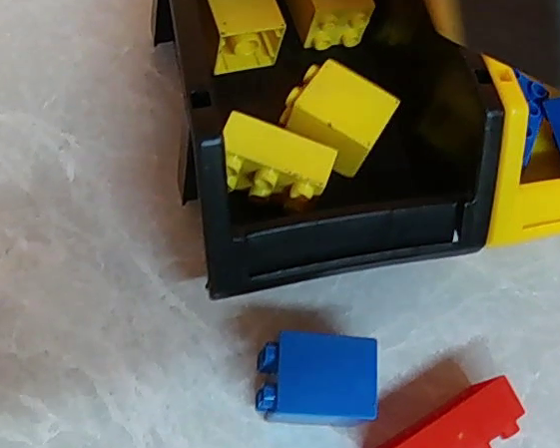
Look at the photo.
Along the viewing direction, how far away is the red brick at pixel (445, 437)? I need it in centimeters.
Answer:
24.5 centimeters
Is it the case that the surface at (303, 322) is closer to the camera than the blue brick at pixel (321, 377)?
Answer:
no
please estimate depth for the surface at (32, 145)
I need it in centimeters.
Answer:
29.7 centimeters
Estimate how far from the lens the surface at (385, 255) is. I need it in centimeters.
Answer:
26.9 centimeters
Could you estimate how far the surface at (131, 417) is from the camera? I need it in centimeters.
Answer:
25.8 centimeters
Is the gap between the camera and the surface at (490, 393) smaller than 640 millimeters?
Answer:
yes
